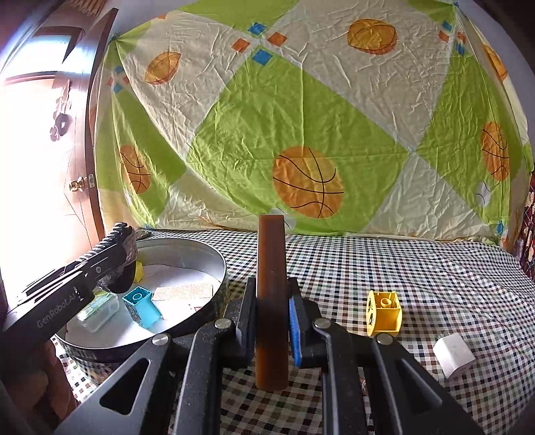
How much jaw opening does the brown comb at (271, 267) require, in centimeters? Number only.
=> 1.6
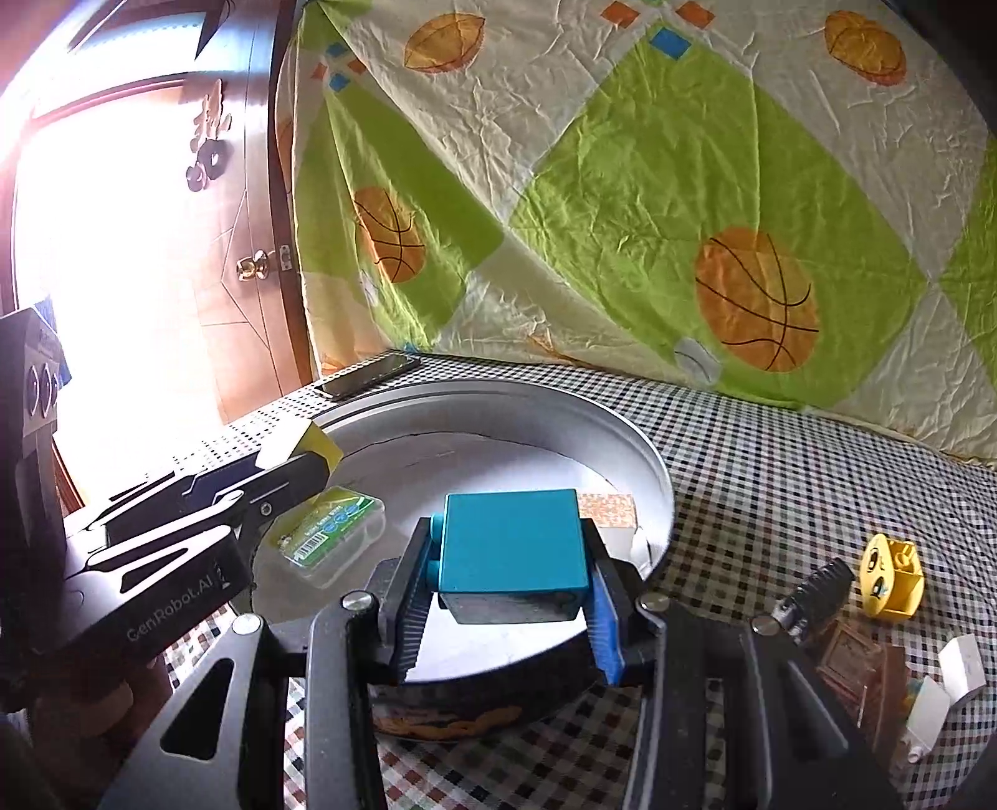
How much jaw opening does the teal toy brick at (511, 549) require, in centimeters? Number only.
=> 3.8
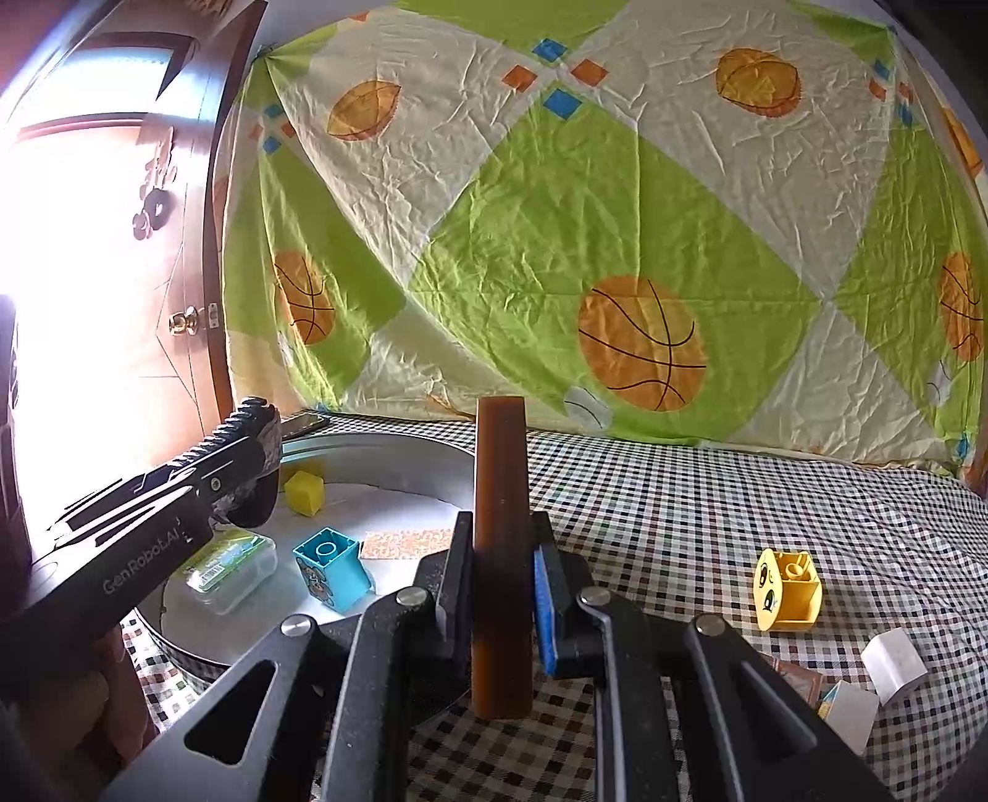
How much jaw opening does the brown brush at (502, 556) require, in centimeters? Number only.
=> 1.6
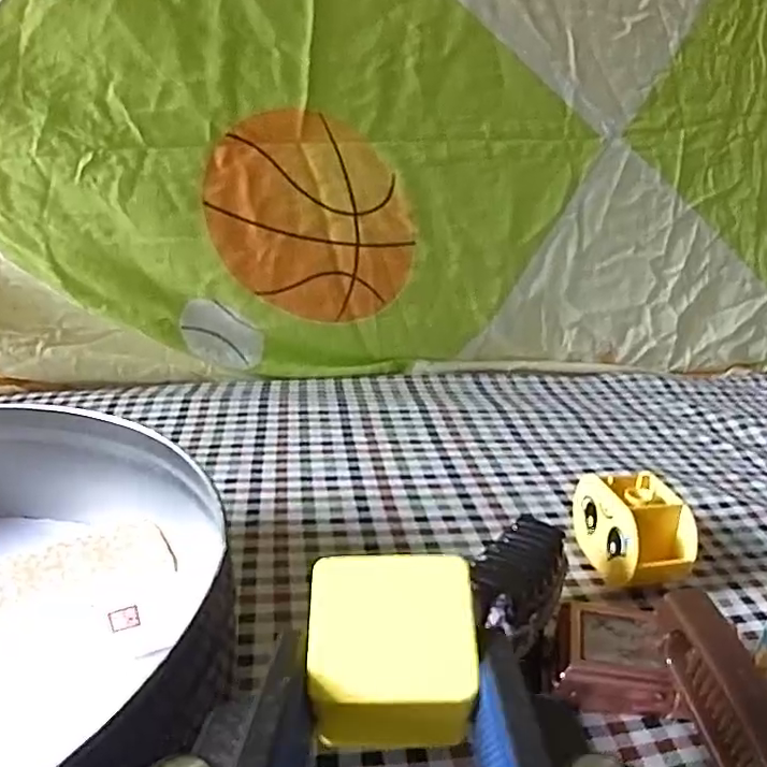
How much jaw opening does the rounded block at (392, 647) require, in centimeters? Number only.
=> 2.9
